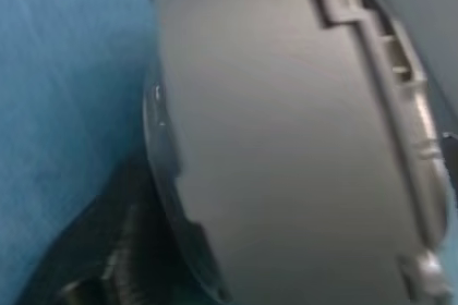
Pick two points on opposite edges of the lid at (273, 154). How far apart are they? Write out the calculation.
Real size ~ 5.4 cm
Opposite edges: (156, 180), (433, 121)
Size in pixels = sqrt((433 - 156)**2 + (180 - 121)**2) = 283 px
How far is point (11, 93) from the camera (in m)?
0.09
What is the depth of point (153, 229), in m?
0.08
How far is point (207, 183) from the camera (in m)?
0.07
